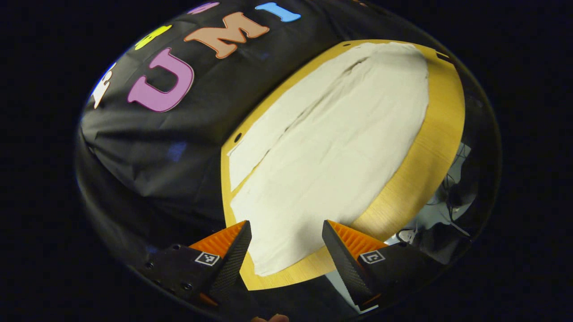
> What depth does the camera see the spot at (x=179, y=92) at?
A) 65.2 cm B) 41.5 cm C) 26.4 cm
B
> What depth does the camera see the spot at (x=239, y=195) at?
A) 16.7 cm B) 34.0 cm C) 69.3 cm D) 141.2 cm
B
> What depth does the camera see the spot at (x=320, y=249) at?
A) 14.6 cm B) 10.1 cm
A
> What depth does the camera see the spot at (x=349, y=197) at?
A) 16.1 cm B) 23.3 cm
A
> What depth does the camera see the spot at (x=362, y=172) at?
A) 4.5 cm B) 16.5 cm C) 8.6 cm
B
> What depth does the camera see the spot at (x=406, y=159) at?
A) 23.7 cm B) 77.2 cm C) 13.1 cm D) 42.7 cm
C
